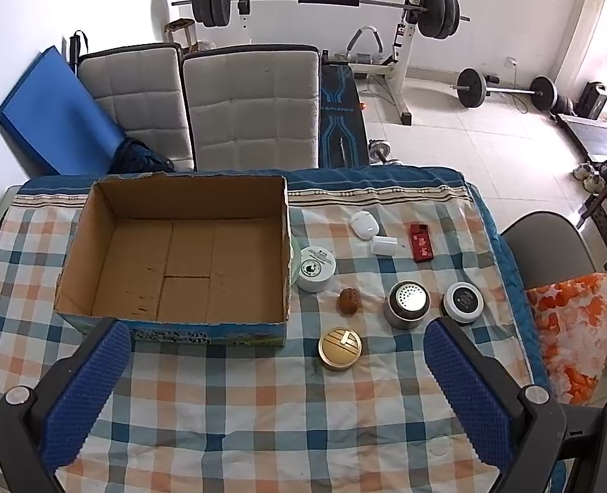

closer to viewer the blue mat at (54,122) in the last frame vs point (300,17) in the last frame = The blue mat at (54,122) in the last frame.
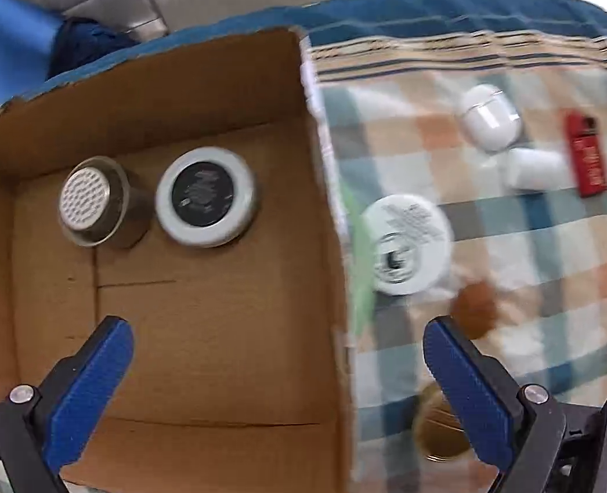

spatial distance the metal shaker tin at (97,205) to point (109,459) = 17.1cm.
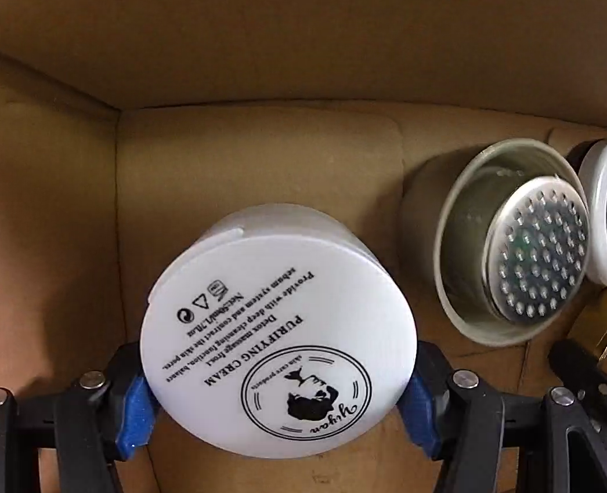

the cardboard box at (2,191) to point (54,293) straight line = 3.9cm.
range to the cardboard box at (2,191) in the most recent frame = 6.9cm.
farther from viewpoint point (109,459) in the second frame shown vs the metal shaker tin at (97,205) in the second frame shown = The metal shaker tin at (97,205) in the second frame shown.
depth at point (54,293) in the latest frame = 9.3cm.
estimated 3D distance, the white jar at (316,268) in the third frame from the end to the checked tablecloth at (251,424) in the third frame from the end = 24.7cm.
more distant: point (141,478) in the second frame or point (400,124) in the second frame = Point (400,124) in the second frame.
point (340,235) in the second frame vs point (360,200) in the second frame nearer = Point (340,235) in the second frame.
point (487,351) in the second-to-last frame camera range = 23.0cm.
